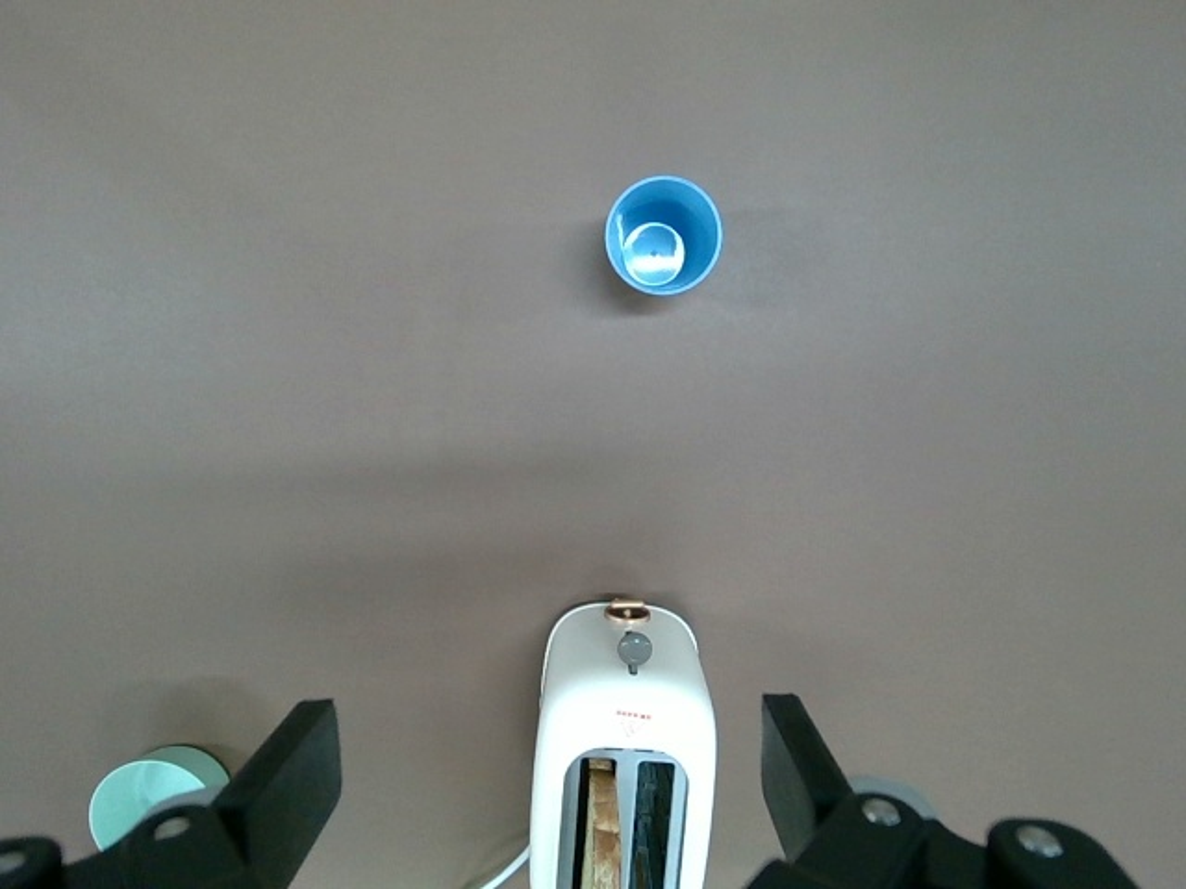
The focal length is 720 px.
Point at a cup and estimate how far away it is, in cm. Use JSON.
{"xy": [664, 232], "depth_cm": 60.0}
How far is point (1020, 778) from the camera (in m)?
0.679
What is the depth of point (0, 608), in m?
0.668
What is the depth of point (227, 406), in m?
0.636
